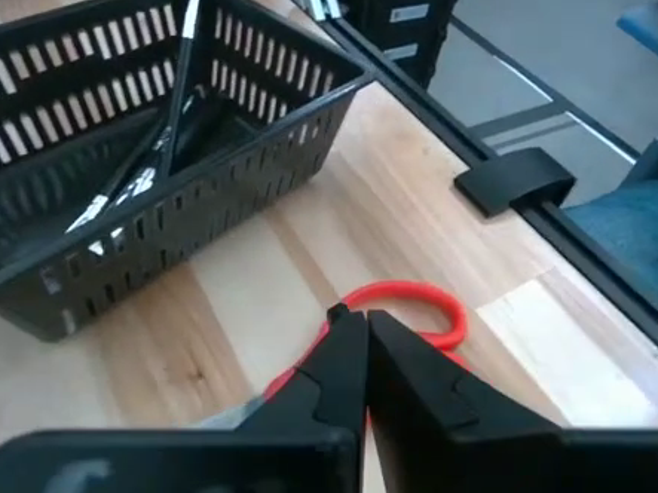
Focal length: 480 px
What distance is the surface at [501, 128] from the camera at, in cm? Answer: Depth: 165.8 centimetres.
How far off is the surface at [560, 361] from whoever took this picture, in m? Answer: Estimated at 0.173 metres.
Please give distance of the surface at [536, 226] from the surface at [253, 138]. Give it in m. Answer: Looks like 0.134 metres.
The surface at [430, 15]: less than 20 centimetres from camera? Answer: no
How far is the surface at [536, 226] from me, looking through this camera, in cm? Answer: It's about 21.5 centimetres away.
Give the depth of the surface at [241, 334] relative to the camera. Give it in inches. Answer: Its depth is about 6.6 inches.
